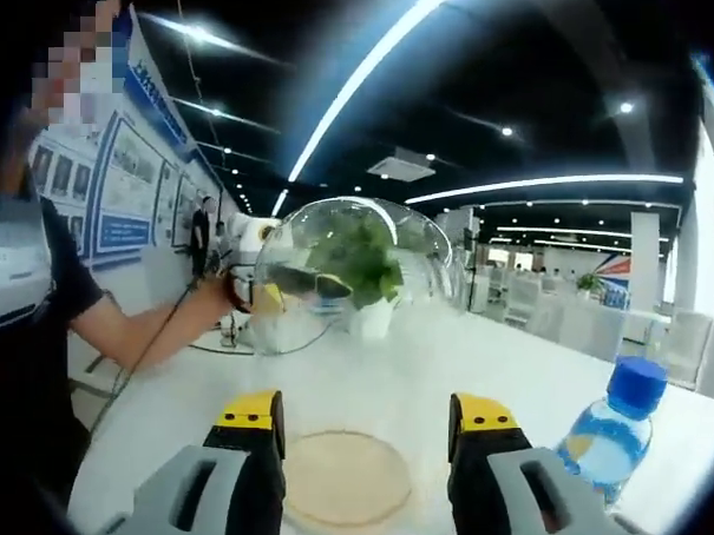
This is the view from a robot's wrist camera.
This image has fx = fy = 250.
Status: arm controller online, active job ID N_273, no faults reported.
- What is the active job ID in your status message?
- The active job ID is N_273.
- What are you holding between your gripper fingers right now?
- Nothing, the gripper is open and empty
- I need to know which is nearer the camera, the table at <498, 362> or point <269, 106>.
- the table at <498, 362>
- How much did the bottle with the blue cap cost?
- Can't tell from the photo
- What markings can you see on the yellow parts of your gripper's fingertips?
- Small dark dots
